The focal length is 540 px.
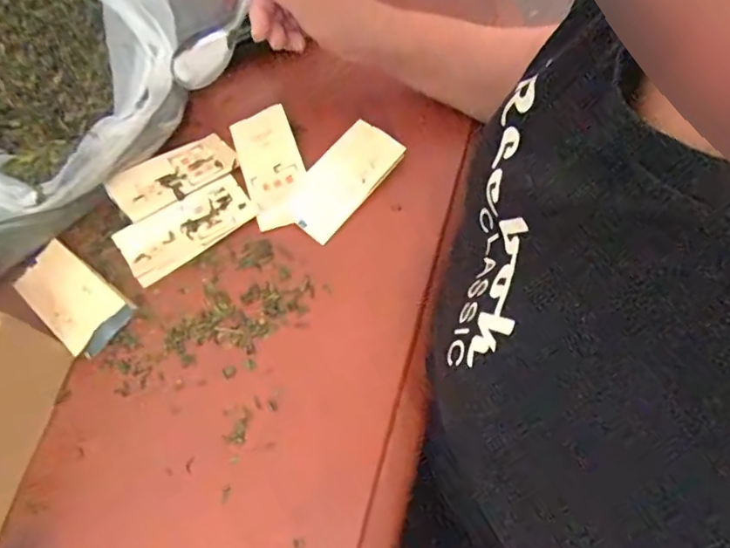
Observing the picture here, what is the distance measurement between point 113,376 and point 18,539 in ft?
0.376

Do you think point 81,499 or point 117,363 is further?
point 117,363

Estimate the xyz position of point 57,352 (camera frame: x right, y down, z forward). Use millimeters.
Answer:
(-235, 60, 412)

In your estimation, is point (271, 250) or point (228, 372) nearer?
point (228, 372)

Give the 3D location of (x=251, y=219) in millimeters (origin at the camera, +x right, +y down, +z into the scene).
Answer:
(-94, -45, 445)

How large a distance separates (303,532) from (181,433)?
108 millimetres

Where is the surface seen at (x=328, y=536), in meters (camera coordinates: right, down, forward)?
(-0.024, 0.171, 0.353)

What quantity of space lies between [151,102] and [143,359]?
0.206 m

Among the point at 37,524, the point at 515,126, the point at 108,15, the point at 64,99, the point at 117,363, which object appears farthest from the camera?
the point at 64,99

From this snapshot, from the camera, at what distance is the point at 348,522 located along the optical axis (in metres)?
0.357

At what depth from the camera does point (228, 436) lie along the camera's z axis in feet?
1.229

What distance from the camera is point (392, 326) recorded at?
40.6 centimetres

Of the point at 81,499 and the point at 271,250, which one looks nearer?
the point at 81,499

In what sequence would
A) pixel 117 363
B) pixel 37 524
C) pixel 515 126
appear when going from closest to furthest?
pixel 515 126, pixel 37 524, pixel 117 363

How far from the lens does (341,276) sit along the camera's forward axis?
0.427 metres

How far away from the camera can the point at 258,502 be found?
357 mm

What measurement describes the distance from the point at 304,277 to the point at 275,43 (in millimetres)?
196

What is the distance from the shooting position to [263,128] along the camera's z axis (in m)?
0.466

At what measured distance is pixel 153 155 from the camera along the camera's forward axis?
18.22 inches

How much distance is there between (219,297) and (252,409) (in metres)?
0.092

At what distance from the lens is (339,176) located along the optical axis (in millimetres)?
450

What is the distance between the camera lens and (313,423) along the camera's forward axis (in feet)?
1.249

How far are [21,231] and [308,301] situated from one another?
23.2 cm
